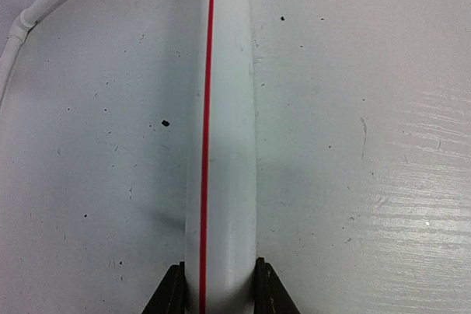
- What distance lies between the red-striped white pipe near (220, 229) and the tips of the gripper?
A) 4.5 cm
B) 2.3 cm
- B
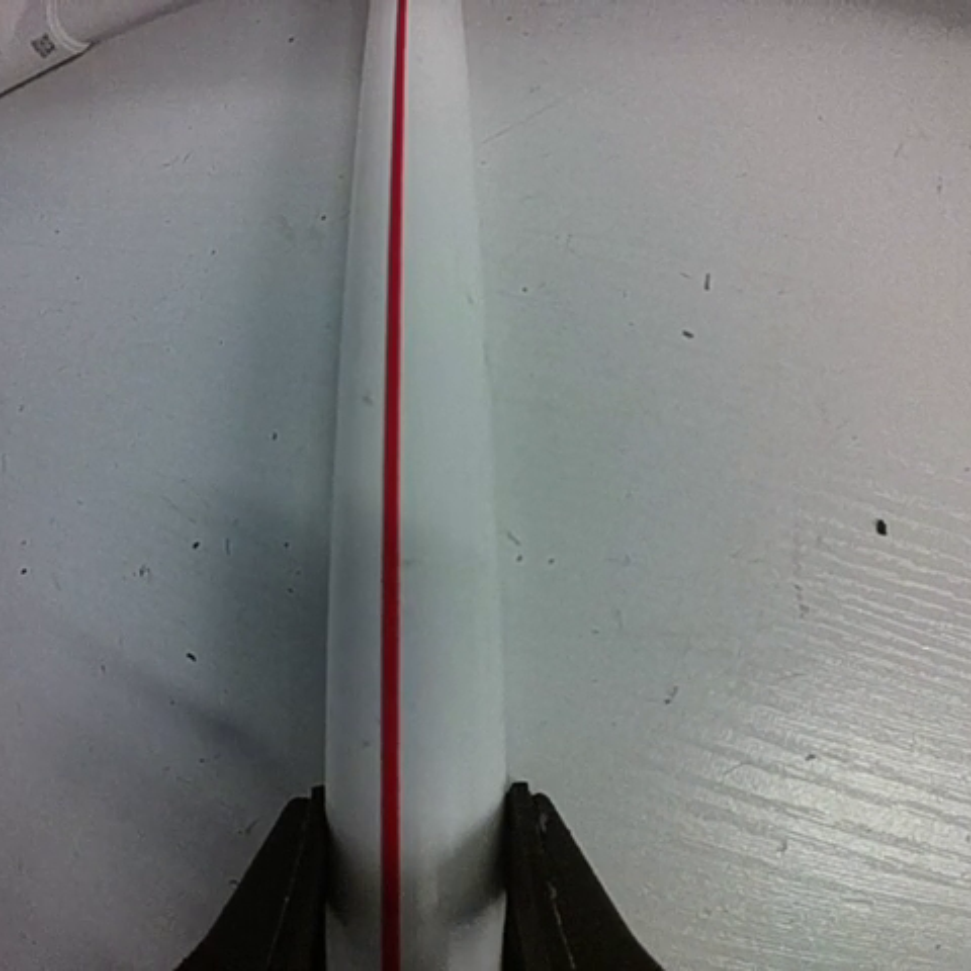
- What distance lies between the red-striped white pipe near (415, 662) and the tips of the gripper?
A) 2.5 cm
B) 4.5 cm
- A
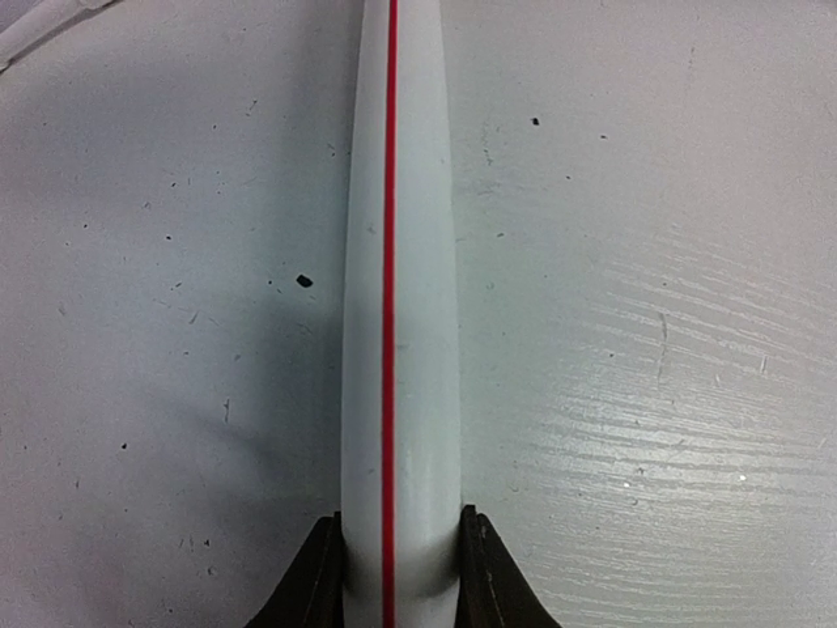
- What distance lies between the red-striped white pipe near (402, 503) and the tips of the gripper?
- 1.7 cm
